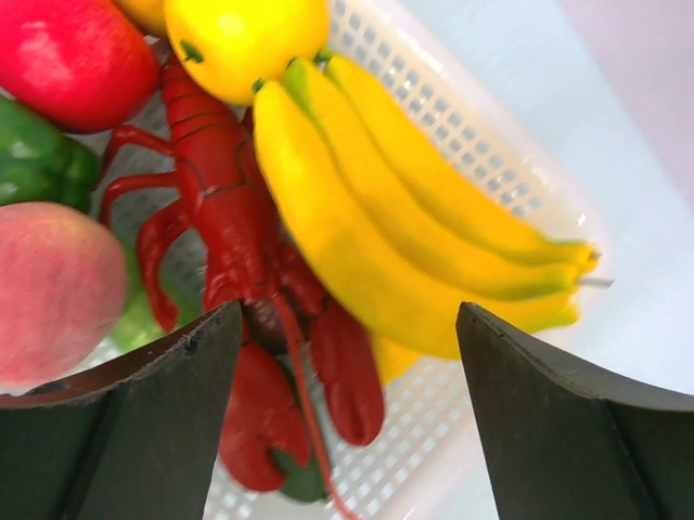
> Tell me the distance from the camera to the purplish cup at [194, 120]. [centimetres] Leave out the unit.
No purplish cup visible
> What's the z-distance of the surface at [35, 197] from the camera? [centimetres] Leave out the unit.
19.4
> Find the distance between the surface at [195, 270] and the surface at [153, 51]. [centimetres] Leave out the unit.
12.2
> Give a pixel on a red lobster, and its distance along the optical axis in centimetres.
[233, 239], 21.3 cm
